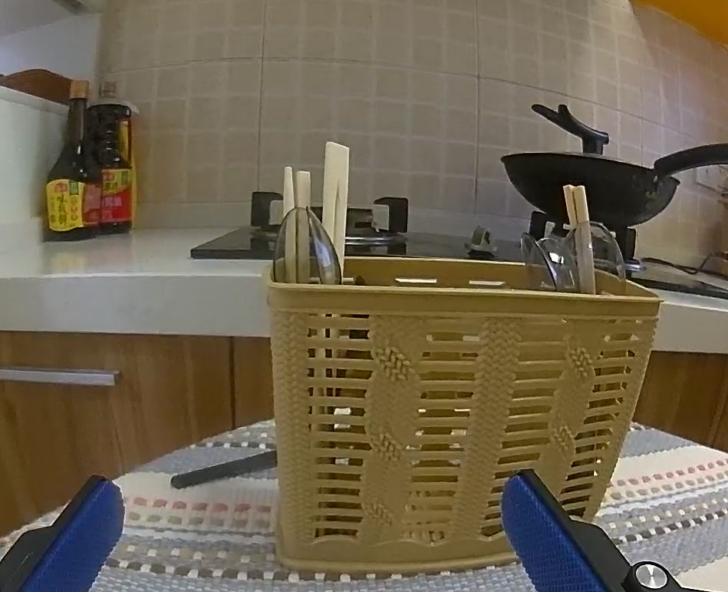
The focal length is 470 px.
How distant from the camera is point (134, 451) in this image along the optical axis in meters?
0.39

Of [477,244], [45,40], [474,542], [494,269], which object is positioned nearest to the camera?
[474,542]

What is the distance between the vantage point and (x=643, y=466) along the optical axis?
302 millimetres

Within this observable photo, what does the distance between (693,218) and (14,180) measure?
4.894 ft

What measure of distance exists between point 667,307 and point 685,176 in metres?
0.89

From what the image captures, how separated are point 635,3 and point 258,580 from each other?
4.574 feet

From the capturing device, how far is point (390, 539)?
8.12 inches

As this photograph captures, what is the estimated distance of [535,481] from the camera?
0.328 feet

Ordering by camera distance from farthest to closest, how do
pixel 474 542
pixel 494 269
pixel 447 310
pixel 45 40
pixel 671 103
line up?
pixel 671 103 > pixel 45 40 > pixel 494 269 > pixel 474 542 > pixel 447 310

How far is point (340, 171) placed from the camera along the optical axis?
0.23 m

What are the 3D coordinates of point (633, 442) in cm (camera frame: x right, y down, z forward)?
(22.9, 11.4, 33.5)

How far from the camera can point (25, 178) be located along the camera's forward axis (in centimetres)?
59.5

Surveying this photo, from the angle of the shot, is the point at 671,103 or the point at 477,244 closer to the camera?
the point at 477,244

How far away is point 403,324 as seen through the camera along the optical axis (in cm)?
17.9

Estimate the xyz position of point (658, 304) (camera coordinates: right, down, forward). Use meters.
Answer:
(0.141, 0.000, 0.194)

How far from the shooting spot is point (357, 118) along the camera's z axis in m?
0.91

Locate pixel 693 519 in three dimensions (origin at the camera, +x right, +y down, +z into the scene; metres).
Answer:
(0.230, 0.140, 0.236)

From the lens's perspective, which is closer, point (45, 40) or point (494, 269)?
point (494, 269)

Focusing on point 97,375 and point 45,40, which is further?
point 45,40

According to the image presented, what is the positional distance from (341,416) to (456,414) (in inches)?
1.90

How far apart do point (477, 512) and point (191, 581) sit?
0.15m

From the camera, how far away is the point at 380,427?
0.19 m

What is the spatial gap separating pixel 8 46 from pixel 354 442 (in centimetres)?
115.8
